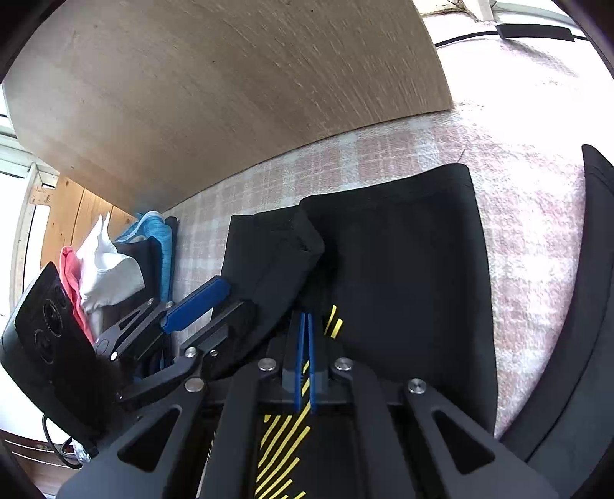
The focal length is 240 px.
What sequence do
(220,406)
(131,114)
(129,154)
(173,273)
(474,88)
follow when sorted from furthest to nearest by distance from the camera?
(173,273) > (129,154) > (131,114) > (474,88) > (220,406)

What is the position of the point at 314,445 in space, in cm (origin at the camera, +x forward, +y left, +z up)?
(10.7, -0.4, -11.3)

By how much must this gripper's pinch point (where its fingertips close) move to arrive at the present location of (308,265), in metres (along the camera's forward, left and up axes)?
(0.002, 0.001, 0.031)

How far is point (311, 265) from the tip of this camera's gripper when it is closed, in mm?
32

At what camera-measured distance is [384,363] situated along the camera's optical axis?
0.099m

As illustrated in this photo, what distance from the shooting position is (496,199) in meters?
0.079

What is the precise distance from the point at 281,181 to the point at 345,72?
0.091 metres

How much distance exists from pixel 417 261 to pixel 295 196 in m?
0.091

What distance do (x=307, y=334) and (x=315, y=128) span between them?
0.126 m

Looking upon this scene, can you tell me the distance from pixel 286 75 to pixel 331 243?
0.101 m

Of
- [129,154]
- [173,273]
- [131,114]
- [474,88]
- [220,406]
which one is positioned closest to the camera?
[220,406]

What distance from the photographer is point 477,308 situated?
3.02 inches

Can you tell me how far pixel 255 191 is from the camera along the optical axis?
0.184 meters

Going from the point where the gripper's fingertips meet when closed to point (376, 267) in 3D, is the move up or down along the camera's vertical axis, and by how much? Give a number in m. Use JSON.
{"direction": "up", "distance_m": 0.031}

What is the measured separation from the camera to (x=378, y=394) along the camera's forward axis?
6.2cm

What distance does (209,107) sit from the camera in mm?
133

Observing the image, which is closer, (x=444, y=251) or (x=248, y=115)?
(x=444, y=251)

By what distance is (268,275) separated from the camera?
0.153 metres

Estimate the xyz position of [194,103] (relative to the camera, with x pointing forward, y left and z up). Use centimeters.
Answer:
(12.9, 8.0, 10.9)

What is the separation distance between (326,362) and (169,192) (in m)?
0.295

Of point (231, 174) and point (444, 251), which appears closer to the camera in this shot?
point (444, 251)

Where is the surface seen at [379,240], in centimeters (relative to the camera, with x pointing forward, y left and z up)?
(11.2, -3.6, 0.8)

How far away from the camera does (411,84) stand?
9.2 cm

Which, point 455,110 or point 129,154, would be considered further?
point 129,154

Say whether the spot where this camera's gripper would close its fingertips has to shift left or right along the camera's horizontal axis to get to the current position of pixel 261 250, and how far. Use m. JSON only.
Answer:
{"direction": "left", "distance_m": 0.033}

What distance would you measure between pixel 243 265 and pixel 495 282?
0.159 m

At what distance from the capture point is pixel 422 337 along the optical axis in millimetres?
91
